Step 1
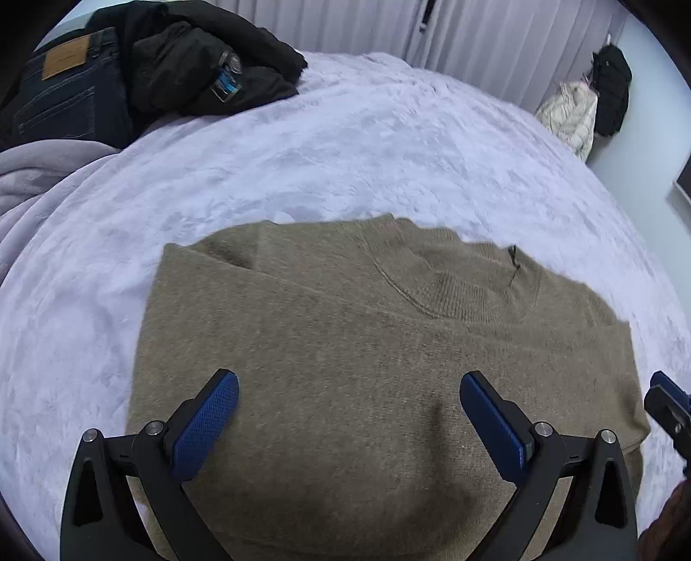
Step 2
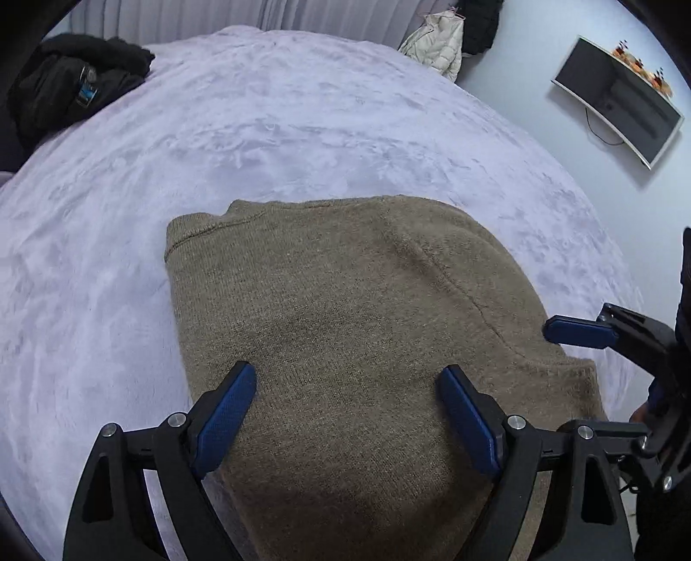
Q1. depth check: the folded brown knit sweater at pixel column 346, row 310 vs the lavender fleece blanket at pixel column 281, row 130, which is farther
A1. The lavender fleece blanket

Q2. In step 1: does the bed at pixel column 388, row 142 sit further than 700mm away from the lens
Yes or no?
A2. No

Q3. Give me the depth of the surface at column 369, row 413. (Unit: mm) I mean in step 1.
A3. 121mm

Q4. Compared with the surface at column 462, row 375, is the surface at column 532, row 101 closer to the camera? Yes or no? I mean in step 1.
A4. No

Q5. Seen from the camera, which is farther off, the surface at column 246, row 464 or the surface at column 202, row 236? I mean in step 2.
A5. The surface at column 202, row 236

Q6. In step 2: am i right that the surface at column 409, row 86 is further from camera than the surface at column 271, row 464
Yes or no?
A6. Yes

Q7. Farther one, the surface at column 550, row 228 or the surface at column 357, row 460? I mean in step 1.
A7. The surface at column 550, row 228

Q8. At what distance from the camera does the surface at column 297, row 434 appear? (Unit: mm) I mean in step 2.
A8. 93mm

